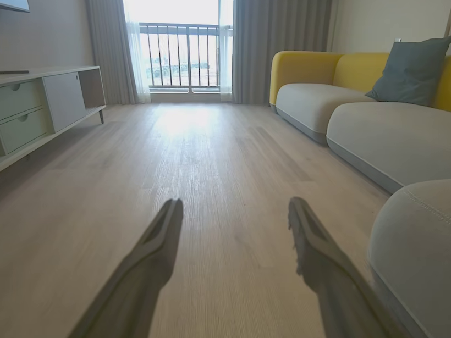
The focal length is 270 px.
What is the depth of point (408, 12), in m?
2.125
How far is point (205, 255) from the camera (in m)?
0.882
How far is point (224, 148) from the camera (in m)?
1.842
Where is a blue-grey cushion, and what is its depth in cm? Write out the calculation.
Location: (407, 83)
Edge pixels: (388, 58), (440, 76)
Span in the image = √((440 - 388)² + (76 - 58)²) = 55 px
Physical span ≈ 35.4 cm
Distance from the camera = focal length × physical span / span in the image = 270 × 35.4 / 55 = 173.8 cm
